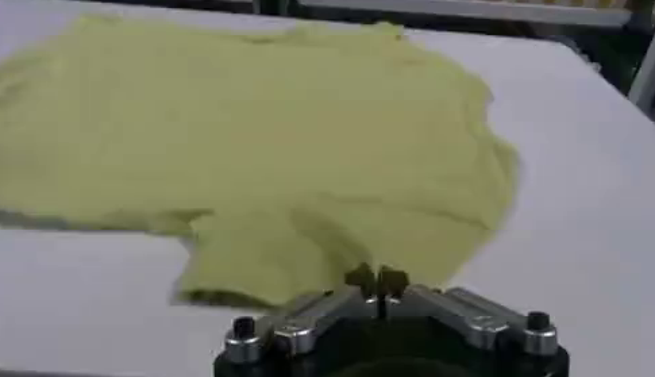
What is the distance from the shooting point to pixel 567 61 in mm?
607

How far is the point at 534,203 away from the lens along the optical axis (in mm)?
326

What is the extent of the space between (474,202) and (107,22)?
1.778ft

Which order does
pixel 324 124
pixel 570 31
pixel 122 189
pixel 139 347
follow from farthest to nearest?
pixel 570 31
pixel 324 124
pixel 122 189
pixel 139 347

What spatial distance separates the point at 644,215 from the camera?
0.319 meters

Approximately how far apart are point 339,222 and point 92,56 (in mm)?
393

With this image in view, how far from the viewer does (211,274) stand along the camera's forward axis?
25.4 centimetres

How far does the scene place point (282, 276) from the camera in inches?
9.94

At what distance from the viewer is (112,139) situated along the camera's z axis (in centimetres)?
37.5

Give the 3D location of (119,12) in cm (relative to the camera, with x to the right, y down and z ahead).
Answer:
(-29.7, -25.2, 66.4)

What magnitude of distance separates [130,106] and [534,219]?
36.1cm

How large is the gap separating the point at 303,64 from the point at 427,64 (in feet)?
0.508

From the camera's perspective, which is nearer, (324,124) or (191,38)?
(324,124)

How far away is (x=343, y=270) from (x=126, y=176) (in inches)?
7.08

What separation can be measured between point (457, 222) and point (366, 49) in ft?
1.145

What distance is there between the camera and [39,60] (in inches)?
19.53

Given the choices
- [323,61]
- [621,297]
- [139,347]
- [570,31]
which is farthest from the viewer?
[570,31]

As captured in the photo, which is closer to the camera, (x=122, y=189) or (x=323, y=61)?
(x=122, y=189)

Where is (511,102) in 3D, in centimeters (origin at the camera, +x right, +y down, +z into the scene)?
(20.5, -9.6, 48.1)

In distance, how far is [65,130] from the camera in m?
0.383

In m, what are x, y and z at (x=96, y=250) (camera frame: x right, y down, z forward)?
(-0.134, 0.036, 0.273)

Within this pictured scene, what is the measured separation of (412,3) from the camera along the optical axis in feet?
3.703

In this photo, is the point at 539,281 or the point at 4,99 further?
the point at 4,99
